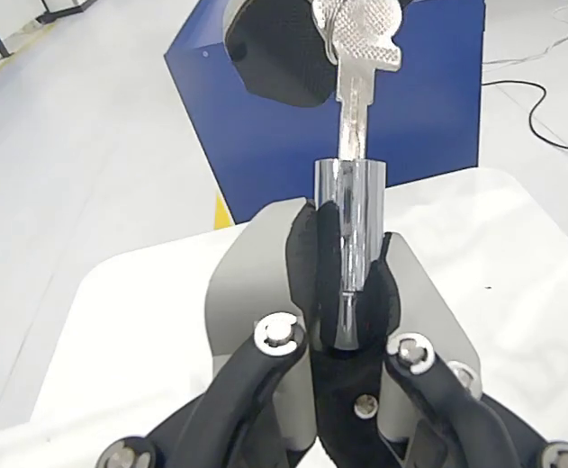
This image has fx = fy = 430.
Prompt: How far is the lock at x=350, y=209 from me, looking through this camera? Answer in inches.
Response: approximately 4.5 inches

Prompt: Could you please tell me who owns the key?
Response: I'm afraid the photo can't tell me who owns the key.

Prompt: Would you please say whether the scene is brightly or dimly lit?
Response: Brightly lit.

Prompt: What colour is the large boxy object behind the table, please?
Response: The large boxy object behind the table is blue.

